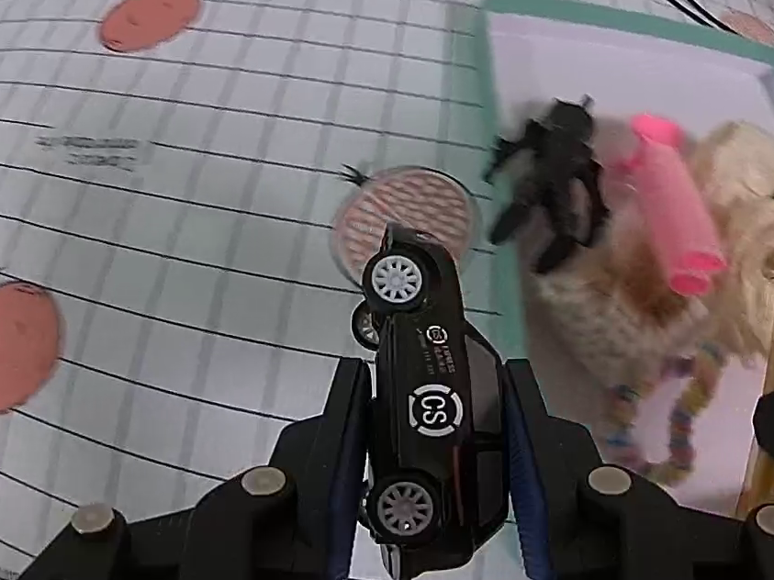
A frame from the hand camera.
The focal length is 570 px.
Which one is less deep in the scene, the pink roller near (678, 219) or the black toy car? Looks like the black toy car.
For a 0.057 m opening, is the black toy car narrow enough? Yes.
Find the distance between the pink roller near (678, 219) and the black toy car near (438, 464). [m] Roughly 0.158 m.
